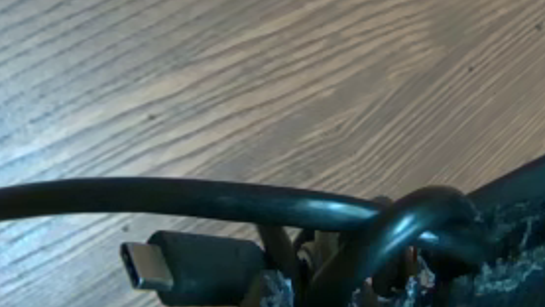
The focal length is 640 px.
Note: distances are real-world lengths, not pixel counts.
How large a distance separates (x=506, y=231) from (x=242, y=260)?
4.3cm

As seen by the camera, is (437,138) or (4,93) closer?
(4,93)

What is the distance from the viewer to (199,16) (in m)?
0.354

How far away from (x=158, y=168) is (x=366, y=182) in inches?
4.80

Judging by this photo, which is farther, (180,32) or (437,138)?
(437,138)

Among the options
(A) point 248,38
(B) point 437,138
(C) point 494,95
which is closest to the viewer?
(A) point 248,38

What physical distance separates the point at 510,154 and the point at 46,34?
0.987 feet

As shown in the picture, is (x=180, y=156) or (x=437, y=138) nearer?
(x=180, y=156)

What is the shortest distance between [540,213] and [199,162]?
0.808ft

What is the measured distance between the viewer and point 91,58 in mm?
322

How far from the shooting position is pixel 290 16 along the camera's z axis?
14.93 inches

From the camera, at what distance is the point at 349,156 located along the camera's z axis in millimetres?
372

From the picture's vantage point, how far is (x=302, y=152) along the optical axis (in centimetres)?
36.0

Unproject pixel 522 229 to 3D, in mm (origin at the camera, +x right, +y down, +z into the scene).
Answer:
(40, 12, 101)

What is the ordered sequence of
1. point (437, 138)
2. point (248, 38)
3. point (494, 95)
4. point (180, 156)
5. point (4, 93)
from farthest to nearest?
point (494, 95) > point (437, 138) > point (248, 38) > point (180, 156) > point (4, 93)

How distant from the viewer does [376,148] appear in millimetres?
382

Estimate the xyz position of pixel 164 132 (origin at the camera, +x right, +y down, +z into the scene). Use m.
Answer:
(-0.054, -0.011, 0.329)

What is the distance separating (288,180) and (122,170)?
8.8cm

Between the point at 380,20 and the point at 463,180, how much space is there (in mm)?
116

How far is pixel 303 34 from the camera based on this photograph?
0.380 m

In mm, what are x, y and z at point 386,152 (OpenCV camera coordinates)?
(69, -1, 385)

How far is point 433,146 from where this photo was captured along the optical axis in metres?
0.401

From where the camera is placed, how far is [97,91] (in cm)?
32.0
